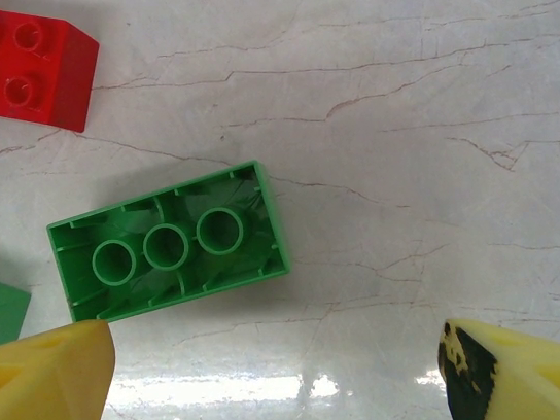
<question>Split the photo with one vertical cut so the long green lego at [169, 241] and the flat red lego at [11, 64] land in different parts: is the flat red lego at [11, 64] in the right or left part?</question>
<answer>Left</answer>
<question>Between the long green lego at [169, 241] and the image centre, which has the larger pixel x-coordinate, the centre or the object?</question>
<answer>The centre</answer>
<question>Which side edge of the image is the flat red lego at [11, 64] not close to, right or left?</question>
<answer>Right</answer>
